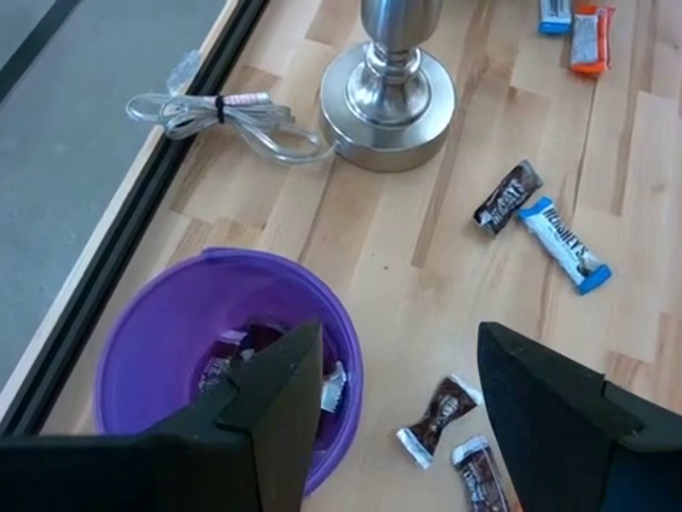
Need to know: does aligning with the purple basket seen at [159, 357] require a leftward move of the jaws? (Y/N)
Y
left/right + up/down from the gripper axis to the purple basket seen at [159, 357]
Move the gripper 144 millimeters left and 109 millimeters down.
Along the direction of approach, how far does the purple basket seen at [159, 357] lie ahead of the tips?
That'd be 167 millimeters.
